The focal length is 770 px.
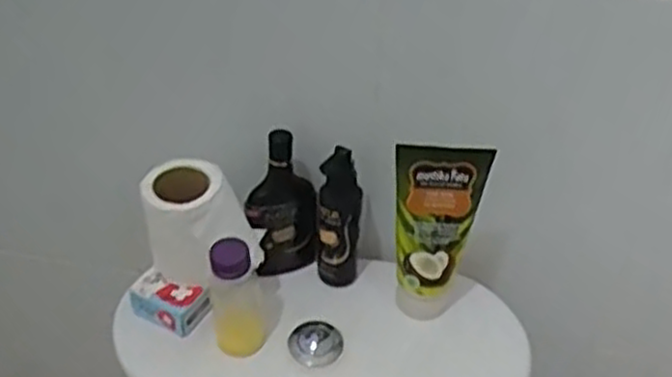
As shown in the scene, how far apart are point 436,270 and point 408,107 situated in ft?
0.516

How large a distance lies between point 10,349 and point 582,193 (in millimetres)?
917

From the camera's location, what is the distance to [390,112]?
2.329 feet

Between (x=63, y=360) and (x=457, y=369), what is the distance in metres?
0.828

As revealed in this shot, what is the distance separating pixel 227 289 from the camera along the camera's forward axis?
2.243ft

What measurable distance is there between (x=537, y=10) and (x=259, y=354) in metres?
0.412

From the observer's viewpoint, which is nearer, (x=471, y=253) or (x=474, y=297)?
(x=474, y=297)

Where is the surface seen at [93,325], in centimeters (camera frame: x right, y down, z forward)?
(-39.0, 22.0, 123.3)

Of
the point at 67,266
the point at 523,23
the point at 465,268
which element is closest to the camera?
the point at 523,23

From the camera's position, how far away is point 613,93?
0.794m

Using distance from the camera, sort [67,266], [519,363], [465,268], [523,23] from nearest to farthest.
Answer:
[519,363], [523,23], [465,268], [67,266]

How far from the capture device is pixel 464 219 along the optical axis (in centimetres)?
63.7

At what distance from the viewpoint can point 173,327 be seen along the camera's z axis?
70.3 centimetres

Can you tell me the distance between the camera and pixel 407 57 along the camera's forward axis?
0.684 m

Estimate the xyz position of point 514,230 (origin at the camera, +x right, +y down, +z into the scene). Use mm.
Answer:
(193, 46, 838)

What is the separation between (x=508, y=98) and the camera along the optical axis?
77.0 cm

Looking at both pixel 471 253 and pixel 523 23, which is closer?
pixel 523 23

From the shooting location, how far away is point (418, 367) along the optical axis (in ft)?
2.221

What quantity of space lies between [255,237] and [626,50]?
0.413m

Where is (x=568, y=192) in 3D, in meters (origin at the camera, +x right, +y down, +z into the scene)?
(0.250, 0.004, 0.835)

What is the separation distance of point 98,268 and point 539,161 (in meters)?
0.653

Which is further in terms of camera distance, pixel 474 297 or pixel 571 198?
pixel 571 198

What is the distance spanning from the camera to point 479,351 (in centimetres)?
67.8
